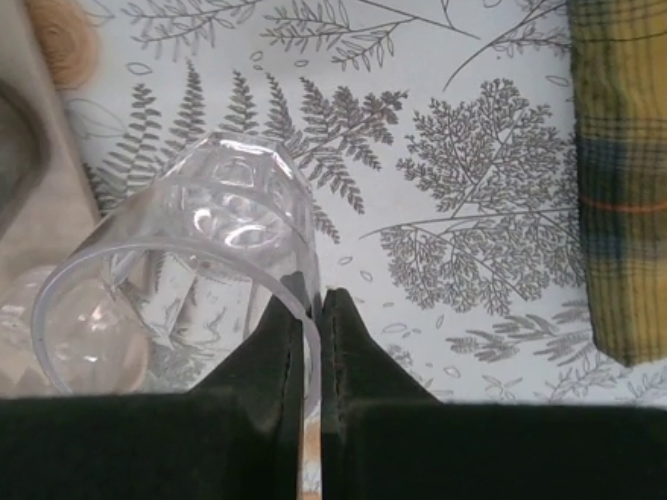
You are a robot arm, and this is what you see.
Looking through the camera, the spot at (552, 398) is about 30 centimeters away.
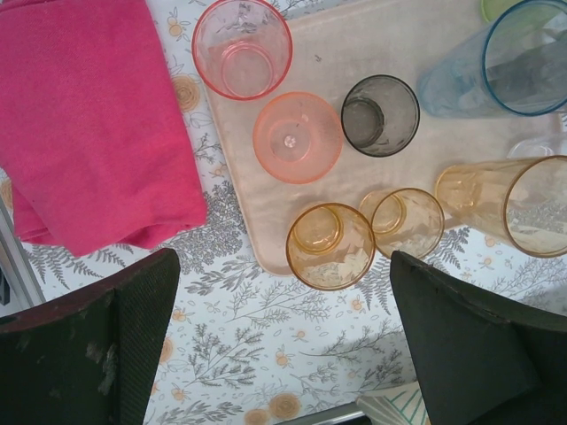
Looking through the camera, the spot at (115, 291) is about 9 centimeters away.
